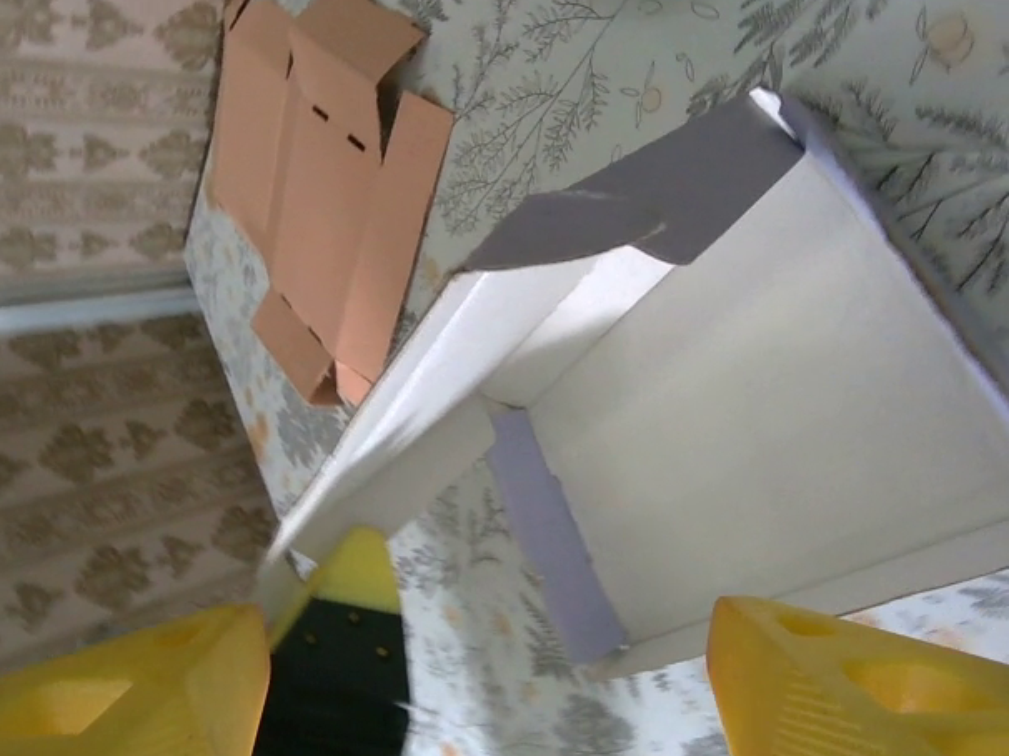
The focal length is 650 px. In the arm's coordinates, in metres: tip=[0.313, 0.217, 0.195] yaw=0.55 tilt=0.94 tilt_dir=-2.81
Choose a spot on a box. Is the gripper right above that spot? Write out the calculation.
Box: at (721, 387)
Going straight down, the gripper lands at: (950, 405)
Error right in the image ≈ -0.074 m
Error up in the image ≈ -0.008 m (as if seen from straight overhead; perspective puts the point's pixel above the landing spot)
Image right, in the arm's axes = (cos(yaw), sin(yaw)) = (cos(0.55), sin(0.55)) = (0.853, 0.523)
Image up, in the arm's axes = (-sin(yaw), cos(yaw)) = (-0.523, 0.853)
Move = error right × image right + error up × image up = -0.074 × (0.853, 0.523) + (-0.008) × (-0.523, 0.853) = (-0.059, -0.046) m
New position = tip + move = (0.313, 0.217) + (-0.059, -0.046) = (0.254, 0.171) m
Distance to move = √((-0.059)² + (-0.046)²) = 0.075 m
Lined up (within 0.02 m)? 0.075 ≥ 0.02, so no
